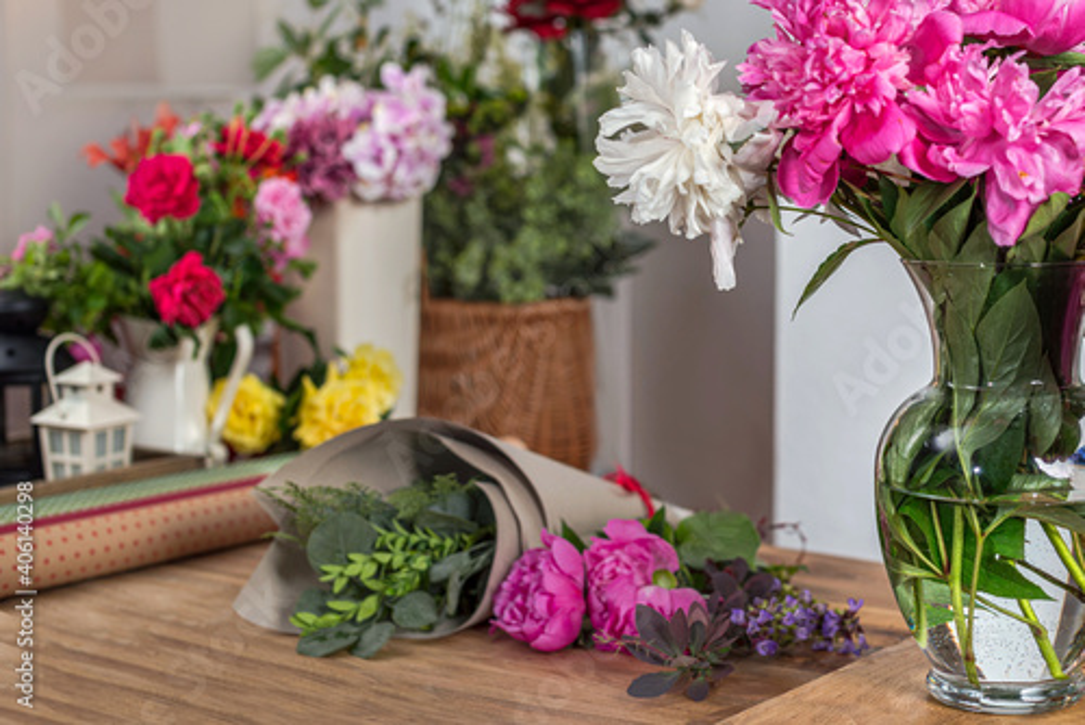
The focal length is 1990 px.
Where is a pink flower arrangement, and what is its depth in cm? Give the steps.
Location: (591, 589)
Edge pixels: (495, 611), (678, 567)
Span in the image = √((678 − 495)² + (611 − 567)²) = 188 px
Physical span ≈ 14.4 cm
Depth = focal length × physical span / span in the image = 1990 × 14.4 / 188 = 152.4 cm
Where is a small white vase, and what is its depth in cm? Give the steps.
Location: (363, 287)
Edge pixels: (367, 202), (393, 415)
Span in the image = √((393 − 367)² + (415 − 202)²) = 215 px
Physical span ≈ 29.0 cm
Depth = focal length × physical span / span in the image = 1990 × 29.0 / 215 = 268.4 cm
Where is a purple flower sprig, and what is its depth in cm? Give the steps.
Location: (736, 630)
Edge pixels: (630, 652), (862, 604)
Span in the image = √((862 − 630)² + (652 − 604)²) = 237 px
Physical span ≈ 17.9 cm
Depth = focal length × physical span / span in the image = 1990 × 17.9 / 237 = 150.3 cm
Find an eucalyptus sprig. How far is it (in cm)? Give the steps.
Location: (387, 561)
Edge pixels: (298, 602), (493, 522)
Span in the image = √((493 − 298)² + (602 − 522)²) = 211 px
Physical span ≈ 16.8 cm
Depth = focal length × physical span / span in the image = 1990 × 16.8 / 211 = 158.4 cm
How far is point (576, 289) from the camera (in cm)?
334.5
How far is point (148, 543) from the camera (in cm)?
177.7
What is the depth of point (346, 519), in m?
1.579
